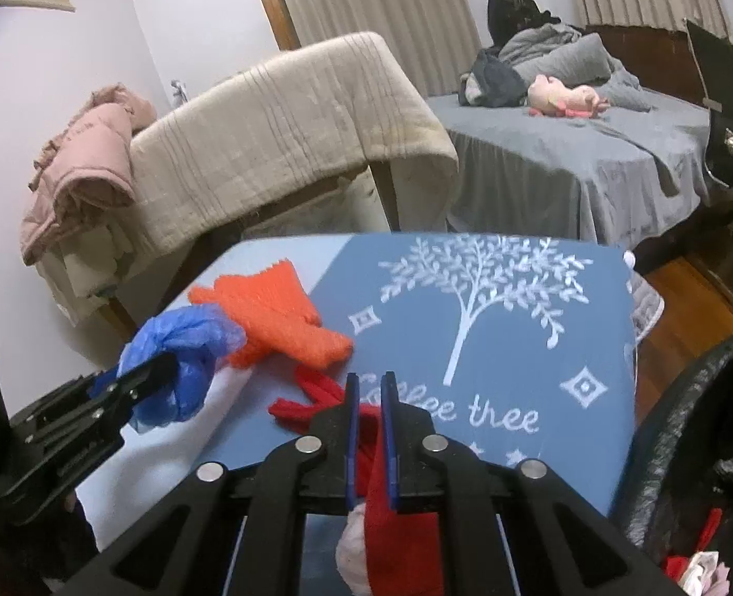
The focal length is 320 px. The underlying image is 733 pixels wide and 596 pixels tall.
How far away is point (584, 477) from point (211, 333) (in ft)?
0.772

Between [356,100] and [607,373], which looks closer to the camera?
[607,373]

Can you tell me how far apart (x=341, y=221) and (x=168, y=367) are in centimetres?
161.8

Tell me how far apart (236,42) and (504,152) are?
7.475ft

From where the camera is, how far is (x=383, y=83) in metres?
0.493

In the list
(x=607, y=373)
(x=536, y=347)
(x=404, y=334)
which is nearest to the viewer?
(x=607, y=373)

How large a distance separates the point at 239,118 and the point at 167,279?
134.2 cm

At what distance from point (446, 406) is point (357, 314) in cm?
12.8

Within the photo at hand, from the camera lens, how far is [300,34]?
1.774m

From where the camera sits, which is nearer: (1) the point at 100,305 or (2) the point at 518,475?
(2) the point at 518,475

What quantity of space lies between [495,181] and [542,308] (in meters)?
0.821

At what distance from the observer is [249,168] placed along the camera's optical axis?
565 millimetres

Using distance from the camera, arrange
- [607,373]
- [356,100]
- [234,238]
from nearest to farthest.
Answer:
[607,373] < [356,100] < [234,238]

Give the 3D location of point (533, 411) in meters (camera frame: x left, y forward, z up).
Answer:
(-0.104, 0.171, -0.070)

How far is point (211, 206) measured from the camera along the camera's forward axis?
0.593m

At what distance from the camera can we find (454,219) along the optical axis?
1381 millimetres

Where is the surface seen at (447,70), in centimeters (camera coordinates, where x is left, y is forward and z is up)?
(-67.0, 211.7, 190.5)

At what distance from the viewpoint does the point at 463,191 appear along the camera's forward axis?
3.941ft

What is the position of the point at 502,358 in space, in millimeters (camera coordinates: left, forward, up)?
(-96, 210, -42)

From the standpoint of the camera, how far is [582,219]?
56.0cm

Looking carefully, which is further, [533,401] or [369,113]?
[369,113]

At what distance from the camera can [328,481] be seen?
70mm

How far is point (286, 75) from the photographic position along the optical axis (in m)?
0.476
